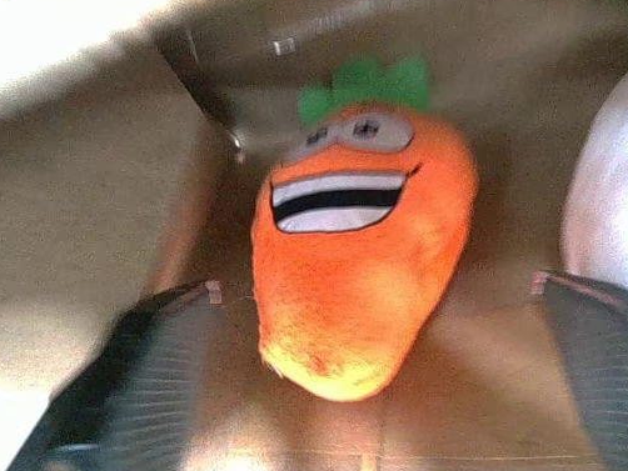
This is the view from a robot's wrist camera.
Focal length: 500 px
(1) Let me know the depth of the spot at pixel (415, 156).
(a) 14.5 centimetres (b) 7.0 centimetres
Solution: a
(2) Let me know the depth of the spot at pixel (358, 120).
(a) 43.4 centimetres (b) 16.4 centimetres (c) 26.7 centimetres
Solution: b
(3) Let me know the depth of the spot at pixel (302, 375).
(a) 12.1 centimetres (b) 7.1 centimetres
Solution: a
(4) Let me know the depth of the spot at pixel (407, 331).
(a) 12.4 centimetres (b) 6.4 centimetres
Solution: a
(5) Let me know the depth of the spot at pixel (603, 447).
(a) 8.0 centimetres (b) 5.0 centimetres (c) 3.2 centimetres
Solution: a
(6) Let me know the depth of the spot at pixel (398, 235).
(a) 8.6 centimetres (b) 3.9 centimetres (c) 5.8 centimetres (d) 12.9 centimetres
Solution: d
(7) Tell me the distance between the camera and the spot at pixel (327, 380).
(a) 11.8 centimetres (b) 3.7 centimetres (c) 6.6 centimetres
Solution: a
